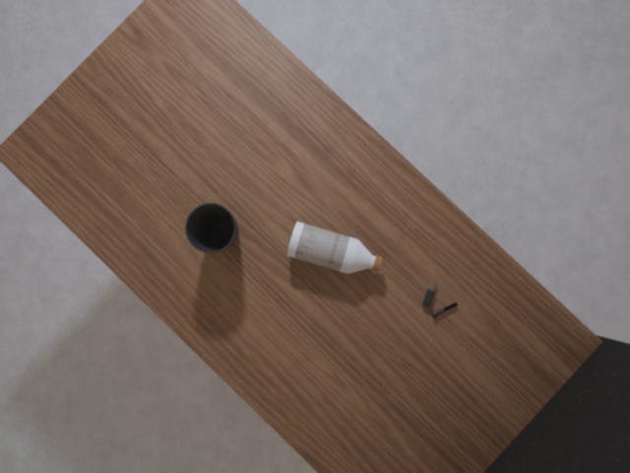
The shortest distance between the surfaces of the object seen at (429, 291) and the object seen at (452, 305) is 0.3 inches.
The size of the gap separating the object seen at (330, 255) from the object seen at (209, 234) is 3.9 inches.
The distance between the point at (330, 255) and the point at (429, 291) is 8.6 inches.
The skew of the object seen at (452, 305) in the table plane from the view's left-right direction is 24°.
